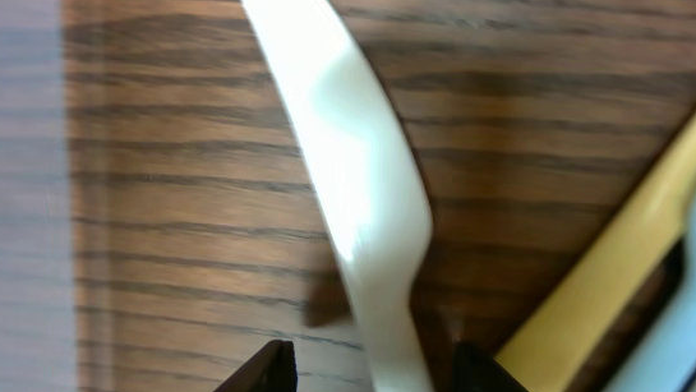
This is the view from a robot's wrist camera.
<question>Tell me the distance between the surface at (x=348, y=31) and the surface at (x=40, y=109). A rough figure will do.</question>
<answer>8 cm.</answer>
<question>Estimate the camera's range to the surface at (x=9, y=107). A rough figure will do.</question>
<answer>11 cm.</answer>
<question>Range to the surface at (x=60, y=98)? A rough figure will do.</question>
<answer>10 cm.</answer>
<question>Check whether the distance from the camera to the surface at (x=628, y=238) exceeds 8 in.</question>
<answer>Nope.</answer>
